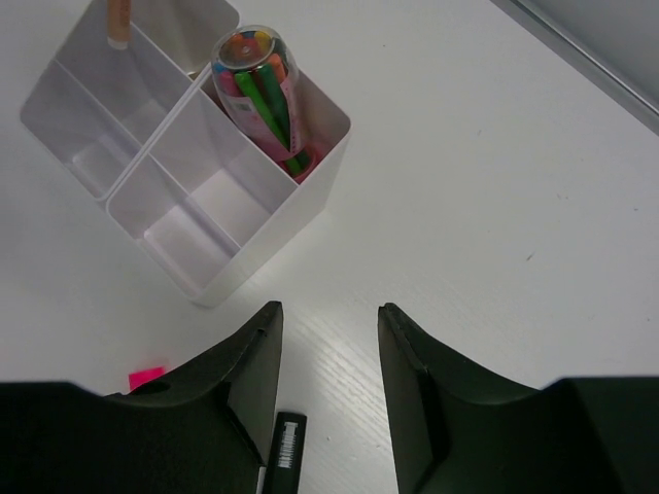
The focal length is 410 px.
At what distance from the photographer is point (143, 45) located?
276mm

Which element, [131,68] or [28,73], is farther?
[28,73]

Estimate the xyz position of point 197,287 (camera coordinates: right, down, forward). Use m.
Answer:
(-0.117, 0.030, 0.338)

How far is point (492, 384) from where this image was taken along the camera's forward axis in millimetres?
76

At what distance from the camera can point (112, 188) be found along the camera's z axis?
0.895 feet

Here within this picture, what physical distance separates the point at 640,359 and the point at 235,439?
0.427 metres

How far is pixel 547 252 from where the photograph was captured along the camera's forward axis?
38.6cm

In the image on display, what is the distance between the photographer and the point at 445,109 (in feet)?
1.346

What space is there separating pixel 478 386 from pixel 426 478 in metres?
0.020

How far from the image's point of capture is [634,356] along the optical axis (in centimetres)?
37.2

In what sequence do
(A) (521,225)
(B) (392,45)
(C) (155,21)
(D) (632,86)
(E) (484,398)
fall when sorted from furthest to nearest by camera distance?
(D) (632,86)
(B) (392,45)
(A) (521,225)
(C) (155,21)
(E) (484,398)

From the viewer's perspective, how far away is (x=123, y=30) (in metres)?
0.266

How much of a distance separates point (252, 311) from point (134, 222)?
0.118 metres

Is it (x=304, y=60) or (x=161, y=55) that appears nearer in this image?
(x=161, y=55)

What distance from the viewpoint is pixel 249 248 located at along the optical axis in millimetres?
269

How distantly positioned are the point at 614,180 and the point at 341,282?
0.307 m

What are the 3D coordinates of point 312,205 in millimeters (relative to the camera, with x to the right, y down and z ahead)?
(-19, -36, 317)
